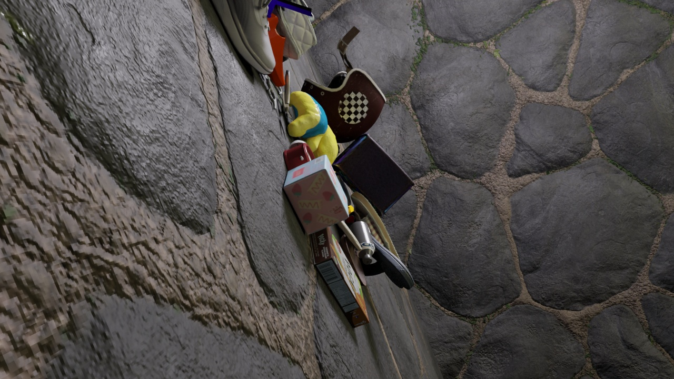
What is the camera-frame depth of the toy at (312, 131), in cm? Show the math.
Opposite edges: (300, 90), (331, 162)
True size across the line of sight ≈ 18.3 cm
Size in the image = √((331 - 300)² + (162 - 90)²) = 78 px
Focal length ≈ 480 px
Depth = focal length · true size / size in the image = 480 · 18.3 / 78 = 112.6 cm
